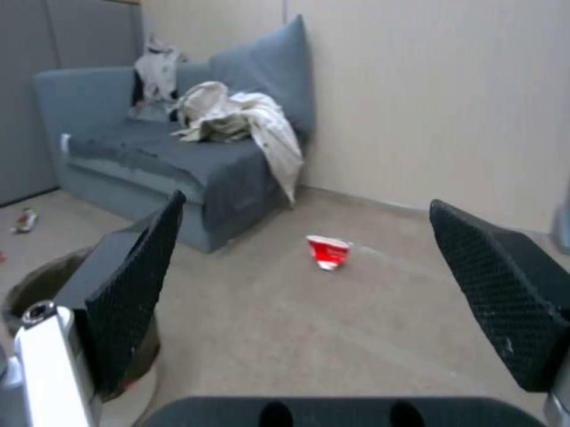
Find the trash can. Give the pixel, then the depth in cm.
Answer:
(35, 284), 60.6 cm

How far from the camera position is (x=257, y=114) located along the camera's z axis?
1418 millimetres

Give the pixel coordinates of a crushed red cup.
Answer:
(328, 252)

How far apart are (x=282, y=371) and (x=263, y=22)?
4.748 ft

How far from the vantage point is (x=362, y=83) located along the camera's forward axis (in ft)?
4.739

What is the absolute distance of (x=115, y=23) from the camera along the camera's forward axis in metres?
2.016

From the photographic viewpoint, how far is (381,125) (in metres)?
1.444

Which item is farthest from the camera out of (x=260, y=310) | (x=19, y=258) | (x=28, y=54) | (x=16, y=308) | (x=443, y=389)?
(x=28, y=54)

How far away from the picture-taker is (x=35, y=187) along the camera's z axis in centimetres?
182.4

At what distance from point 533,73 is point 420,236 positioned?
0.624 meters

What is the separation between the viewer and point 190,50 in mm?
1973

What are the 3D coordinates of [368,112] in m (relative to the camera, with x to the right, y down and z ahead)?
(0.416, -0.389, 1.463)

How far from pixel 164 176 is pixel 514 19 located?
1444 millimetres

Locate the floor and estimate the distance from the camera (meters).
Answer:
(285,332), 0.834 meters

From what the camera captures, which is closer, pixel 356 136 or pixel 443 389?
pixel 443 389

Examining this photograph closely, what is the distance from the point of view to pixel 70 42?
1.828 metres

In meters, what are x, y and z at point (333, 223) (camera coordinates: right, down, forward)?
(0.225, 0.031, 1.364)

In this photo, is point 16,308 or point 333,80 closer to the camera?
point 16,308

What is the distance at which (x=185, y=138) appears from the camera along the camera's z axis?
1.444 metres

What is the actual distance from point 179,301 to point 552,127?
1478mm
